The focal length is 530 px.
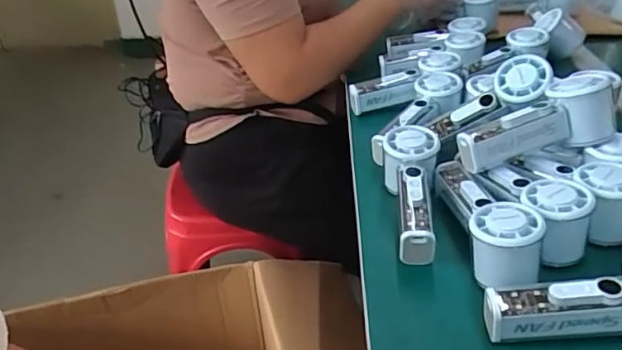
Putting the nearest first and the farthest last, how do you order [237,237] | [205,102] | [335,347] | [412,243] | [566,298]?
[566,298] < [412,243] < [335,347] < [205,102] < [237,237]

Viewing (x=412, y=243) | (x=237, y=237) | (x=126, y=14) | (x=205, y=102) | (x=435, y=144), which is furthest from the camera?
(x=126, y=14)

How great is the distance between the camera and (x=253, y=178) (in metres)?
0.897

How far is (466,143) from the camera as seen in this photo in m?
0.499

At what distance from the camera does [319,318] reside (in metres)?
0.802

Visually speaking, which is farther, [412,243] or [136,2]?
[136,2]

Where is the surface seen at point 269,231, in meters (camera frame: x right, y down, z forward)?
(-0.074, 0.100, 0.937)

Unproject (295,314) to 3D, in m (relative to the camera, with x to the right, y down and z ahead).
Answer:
(-0.024, 0.216, 0.819)

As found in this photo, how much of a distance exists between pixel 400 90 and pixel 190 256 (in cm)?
54.7

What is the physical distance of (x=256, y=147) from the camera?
898 millimetres

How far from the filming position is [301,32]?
2.431ft

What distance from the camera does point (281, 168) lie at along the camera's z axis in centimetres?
88.9

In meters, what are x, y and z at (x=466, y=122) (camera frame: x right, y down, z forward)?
(0.171, -0.059, 0.581)

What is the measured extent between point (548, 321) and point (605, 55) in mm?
728

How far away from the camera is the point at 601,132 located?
0.507 meters

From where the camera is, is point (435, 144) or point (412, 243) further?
point (435, 144)

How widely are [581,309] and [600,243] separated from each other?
0.123 metres

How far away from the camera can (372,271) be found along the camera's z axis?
493 millimetres

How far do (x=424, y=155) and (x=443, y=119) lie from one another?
81 mm

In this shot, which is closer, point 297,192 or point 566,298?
point 566,298

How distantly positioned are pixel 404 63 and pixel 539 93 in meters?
0.246

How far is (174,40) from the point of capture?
2.780ft

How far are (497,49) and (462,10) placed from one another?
0.162m
